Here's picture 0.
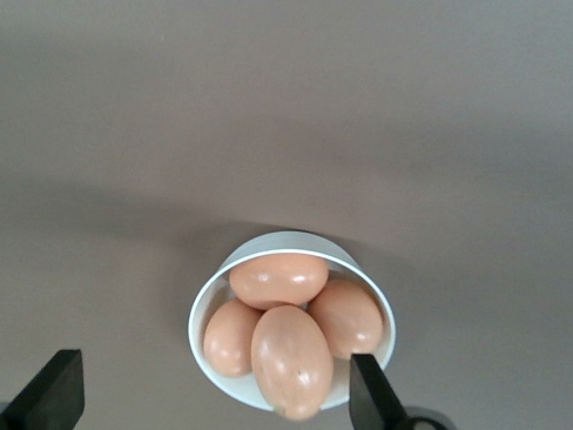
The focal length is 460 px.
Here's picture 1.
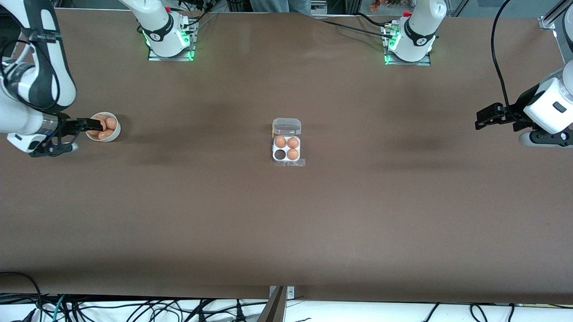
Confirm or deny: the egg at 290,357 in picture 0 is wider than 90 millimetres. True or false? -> False
